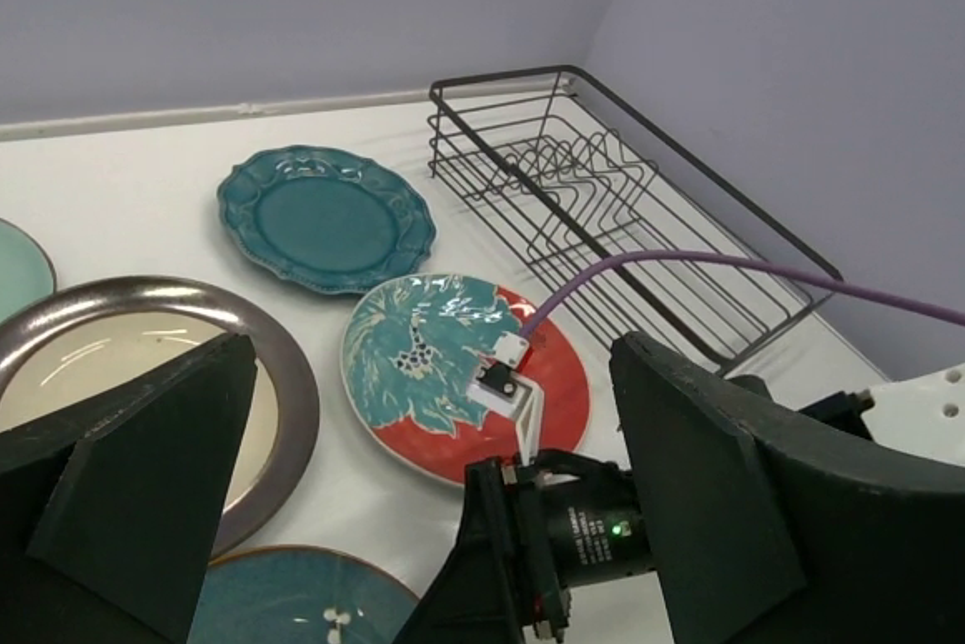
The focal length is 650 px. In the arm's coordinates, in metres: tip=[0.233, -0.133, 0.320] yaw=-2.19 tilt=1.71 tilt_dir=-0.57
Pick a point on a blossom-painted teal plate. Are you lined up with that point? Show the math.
Blossom-painted teal plate: at (283, 599)
Where the gripper would land if lowered straight down: below the picture
Gap right in the picture ≈ -0.009 m
Gap up in the picture ≈ 0.047 m
Picture right, in the arm's axes = (cos(yaw), sin(yaw)) = (cos(-2.19), sin(-2.19)) = (-0.580, -0.814)
Picture up, in the arm's axes = (-sin(yaw), cos(yaw)) = (0.814, -0.580)
Move = gap right × picture right + gap up × picture up = -0.009 × (-0.580, -0.814) + 0.047 × (0.814, -0.580) = (0.043, -0.020) m
Target = tip + move = (0.233, -0.133) + (0.043, -0.020) = (0.276, -0.153) m
Distance to move = √(0.043² + (-0.020)²) = 0.047 m
Lined up (within 0.02 m)? 0.047 ≥ 0.02, so no
